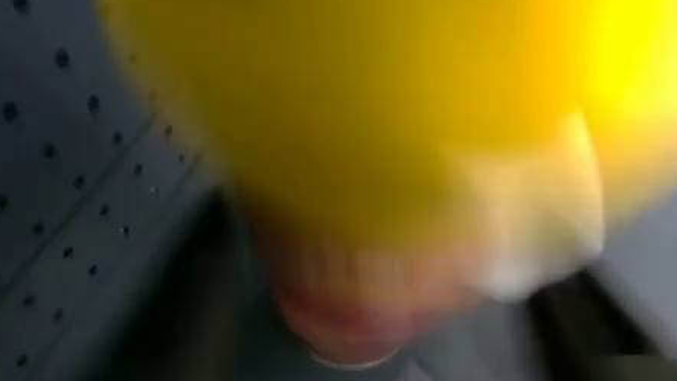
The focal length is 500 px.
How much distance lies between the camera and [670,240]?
248mm

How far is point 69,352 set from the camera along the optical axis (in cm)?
24.0

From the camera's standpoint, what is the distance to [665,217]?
0.254m

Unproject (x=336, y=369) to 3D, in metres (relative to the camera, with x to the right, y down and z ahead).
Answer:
(-0.001, 0.083, 0.226)

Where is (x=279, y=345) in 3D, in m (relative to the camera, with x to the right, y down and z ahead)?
(-0.028, 0.074, 0.233)

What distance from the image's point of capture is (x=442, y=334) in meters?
0.232

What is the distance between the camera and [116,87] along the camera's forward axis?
0.216 meters

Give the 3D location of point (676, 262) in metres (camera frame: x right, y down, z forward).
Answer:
(0.165, 0.035, 0.242)

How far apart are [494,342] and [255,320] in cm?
11.4

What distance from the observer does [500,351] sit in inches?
8.92

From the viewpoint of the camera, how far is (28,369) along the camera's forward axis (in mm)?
235

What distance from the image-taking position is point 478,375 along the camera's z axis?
8.73 inches

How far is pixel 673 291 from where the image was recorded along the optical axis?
23.5 cm
